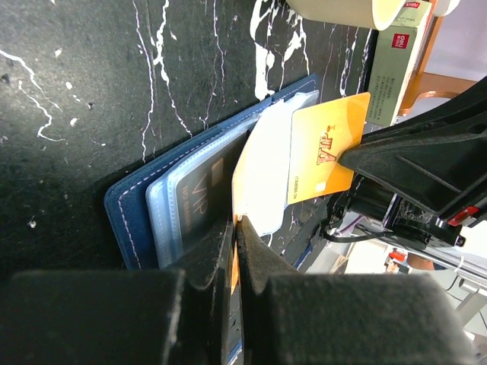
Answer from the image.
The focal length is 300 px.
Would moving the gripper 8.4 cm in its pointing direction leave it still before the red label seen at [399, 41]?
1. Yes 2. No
1
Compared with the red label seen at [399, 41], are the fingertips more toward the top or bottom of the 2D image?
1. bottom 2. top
1
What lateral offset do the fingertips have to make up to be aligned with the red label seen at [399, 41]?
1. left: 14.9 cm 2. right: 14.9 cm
2
